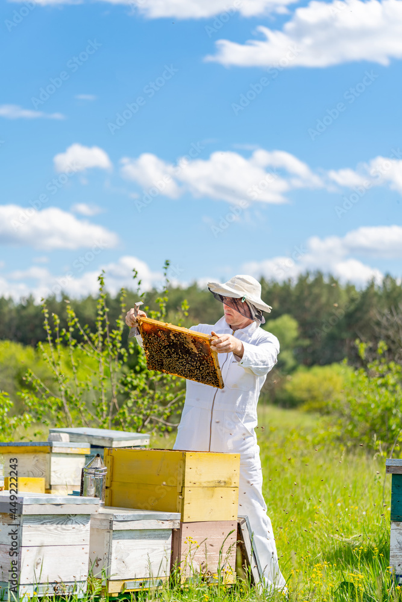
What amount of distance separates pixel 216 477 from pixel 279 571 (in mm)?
1269

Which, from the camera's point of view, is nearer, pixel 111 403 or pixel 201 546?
pixel 201 546

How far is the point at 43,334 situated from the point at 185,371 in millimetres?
59730

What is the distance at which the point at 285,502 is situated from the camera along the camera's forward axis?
15.2m

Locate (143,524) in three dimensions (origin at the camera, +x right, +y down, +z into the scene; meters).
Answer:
(-0.32, 1.22, 6.93)

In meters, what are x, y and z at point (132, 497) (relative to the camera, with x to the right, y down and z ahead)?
(-0.42, 1.20, 7.75)

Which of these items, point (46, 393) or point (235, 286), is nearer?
point (235, 286)

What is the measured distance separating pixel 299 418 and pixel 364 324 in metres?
20.4

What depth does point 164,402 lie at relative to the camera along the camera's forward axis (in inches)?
863

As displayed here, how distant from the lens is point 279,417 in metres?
58.3

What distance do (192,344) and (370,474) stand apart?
1045cm

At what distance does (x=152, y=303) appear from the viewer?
139 ft

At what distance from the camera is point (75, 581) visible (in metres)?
6.57

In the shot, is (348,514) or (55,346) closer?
(348,514)

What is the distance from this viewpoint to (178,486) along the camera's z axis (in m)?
7.18

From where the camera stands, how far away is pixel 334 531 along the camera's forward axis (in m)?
13.0

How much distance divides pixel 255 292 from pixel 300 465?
10.5 meters

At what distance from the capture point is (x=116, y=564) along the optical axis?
22.2 ft

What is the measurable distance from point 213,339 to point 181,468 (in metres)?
0.83

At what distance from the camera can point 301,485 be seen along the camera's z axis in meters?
16.6

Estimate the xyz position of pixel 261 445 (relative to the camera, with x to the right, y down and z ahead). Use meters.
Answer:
(1.07, 2.55, 22.31)

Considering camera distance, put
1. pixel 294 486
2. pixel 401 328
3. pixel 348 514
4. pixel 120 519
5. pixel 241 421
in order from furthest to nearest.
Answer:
pixel 401 328
pixel 294 486
pixel 348 514
pixel 241 421
pixel 120 519

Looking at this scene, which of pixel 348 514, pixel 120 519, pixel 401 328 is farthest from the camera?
pixel 401 328
